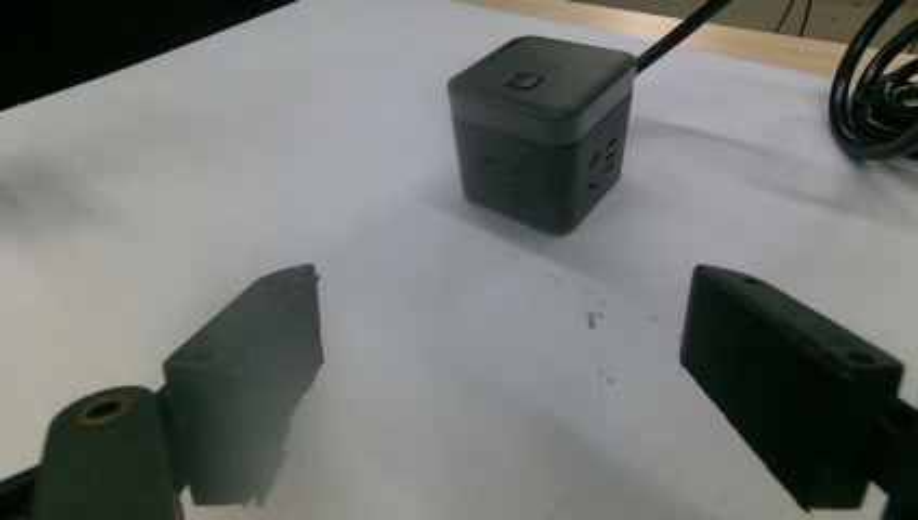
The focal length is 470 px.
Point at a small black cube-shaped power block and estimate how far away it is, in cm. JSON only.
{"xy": [540, 100], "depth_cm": 16.8}
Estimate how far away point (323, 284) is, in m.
0.197
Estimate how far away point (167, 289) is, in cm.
20.7
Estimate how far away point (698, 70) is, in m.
0.283
